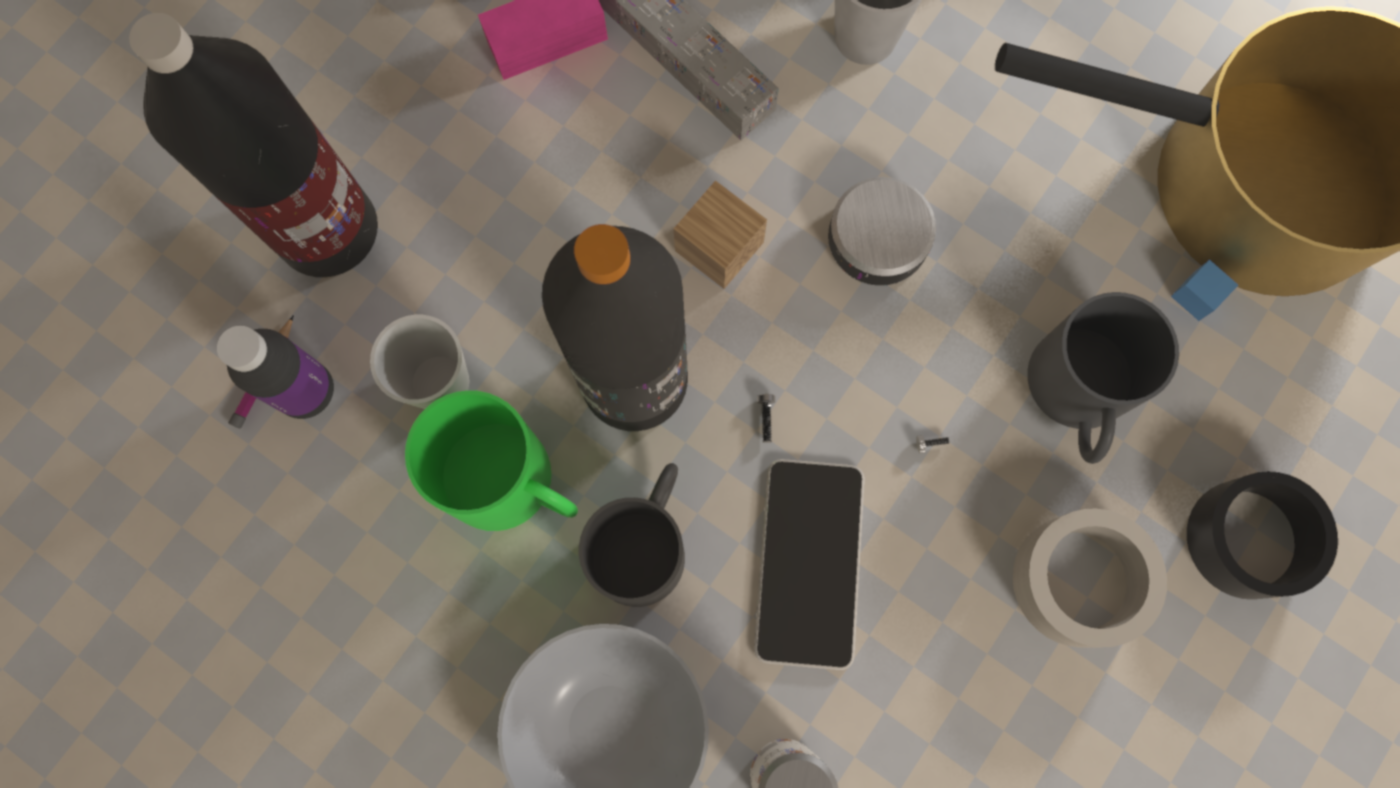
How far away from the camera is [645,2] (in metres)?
0.977

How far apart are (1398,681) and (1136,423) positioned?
274 mm

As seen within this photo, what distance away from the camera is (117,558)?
0.916m

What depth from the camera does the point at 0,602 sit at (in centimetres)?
90.9

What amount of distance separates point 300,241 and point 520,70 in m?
0.250

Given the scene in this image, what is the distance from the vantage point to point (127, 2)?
1.022 metres

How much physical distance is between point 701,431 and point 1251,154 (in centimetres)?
52.4

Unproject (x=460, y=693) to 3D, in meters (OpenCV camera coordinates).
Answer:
(-0.185, 0.231, 0.893)

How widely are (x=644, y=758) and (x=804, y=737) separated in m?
0.123

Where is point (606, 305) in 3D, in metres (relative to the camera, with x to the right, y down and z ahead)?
(-0.054, -0.051, 0.674)

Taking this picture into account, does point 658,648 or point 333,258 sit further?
point 333,258

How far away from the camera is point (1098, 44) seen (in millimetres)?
1010

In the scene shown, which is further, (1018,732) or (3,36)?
(3,36)

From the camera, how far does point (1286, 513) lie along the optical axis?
91.7 centimetres

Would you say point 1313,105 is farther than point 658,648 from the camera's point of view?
Yes

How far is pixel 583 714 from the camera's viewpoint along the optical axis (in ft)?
2.904

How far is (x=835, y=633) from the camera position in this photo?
894 millimetres

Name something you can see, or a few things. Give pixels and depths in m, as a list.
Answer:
- bottle [276, 371]: 0.840 m
- bolt [930, 443]: 0.924 m
